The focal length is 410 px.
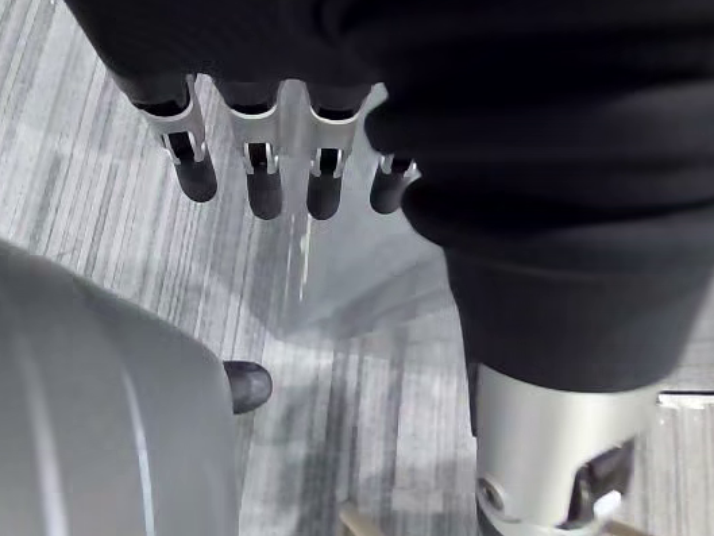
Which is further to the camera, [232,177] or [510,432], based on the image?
[232,177]

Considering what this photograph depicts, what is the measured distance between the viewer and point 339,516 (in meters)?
0.523

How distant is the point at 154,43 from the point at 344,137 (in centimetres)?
6.9

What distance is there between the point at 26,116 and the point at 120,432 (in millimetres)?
603

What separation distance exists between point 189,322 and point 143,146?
0.842 feet

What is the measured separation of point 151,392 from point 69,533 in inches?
2.13

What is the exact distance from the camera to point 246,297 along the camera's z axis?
55.1 cm

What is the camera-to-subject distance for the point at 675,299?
51 mm

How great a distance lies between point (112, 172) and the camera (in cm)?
54.1

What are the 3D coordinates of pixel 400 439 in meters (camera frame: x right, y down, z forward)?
(0.059, 0.239, 0.567)

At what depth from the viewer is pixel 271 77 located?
8.8cm

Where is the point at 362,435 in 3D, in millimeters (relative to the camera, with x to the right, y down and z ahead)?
(6, 229, 555)

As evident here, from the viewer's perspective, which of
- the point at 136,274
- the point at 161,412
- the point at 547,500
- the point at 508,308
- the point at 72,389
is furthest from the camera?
the point at 136,274

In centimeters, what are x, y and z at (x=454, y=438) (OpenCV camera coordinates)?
(13.8, 24.4, 58.8)

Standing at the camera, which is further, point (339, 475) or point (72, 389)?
point (339, 475)

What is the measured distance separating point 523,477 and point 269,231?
1.745 ft

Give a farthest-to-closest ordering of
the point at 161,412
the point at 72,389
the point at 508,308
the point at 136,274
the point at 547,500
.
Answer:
1. the point at 136,274
2. the point at 161,412
3. the point at 72,389
4. the point at 547,500
5. the point at 508,308

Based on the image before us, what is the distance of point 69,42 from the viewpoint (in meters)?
0.567

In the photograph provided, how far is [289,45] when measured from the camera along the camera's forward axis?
7.3 cm

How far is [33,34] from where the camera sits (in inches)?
21.91

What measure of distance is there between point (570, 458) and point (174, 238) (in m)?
0.557

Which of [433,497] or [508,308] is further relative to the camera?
[433,497]

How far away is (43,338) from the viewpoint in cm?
11.5
